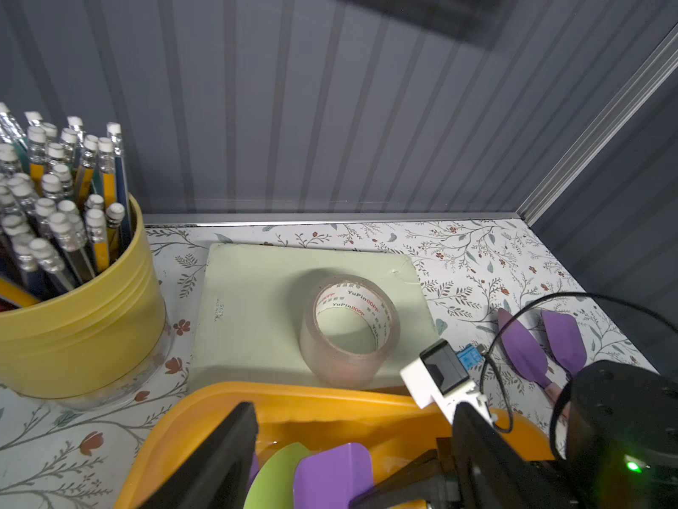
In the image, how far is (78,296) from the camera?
16.3 centimetres

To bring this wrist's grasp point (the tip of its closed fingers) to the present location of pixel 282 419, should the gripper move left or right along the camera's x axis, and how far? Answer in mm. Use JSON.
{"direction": "left", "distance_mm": 51}

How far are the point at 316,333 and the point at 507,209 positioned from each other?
0.65 metres

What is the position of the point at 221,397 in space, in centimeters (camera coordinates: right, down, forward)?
(-8.4, 9.7, 21.1)

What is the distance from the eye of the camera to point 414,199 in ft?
1.88

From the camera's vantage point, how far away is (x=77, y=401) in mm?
232

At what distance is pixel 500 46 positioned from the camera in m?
0.39

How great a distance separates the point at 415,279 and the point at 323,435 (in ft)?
0.71

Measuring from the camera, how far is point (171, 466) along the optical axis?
196 mm

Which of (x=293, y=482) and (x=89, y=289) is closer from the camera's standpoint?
(x=89, y=289)

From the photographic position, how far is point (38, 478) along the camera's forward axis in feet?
0.74

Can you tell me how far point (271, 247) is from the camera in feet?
1.18

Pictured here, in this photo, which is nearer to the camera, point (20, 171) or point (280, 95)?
point (20, 171)

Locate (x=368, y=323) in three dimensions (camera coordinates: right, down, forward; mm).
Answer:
(35, 75, 331)

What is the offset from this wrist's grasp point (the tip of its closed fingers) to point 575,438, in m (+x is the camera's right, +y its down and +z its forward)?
(0.131, 0.048, 0.062)

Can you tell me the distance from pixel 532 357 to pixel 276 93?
48.9 centimetres

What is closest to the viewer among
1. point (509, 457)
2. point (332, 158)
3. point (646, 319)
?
point (509, 457)

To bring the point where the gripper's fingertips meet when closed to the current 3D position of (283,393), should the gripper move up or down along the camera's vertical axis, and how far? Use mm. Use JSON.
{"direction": "down", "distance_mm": 46}

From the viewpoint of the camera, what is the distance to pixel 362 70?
368mm

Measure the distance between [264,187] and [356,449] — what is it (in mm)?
361

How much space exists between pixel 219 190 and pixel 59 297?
303 mm

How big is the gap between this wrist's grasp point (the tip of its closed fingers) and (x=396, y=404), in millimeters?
164

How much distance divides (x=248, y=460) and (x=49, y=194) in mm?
164

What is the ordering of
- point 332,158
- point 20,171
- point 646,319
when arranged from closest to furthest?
point 20,171
point 332,158
point 646,319

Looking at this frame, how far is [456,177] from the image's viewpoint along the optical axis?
0.56m

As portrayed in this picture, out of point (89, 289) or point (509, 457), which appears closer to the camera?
point (509, 457)

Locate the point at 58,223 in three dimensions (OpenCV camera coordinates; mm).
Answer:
(-122, -13, 131)
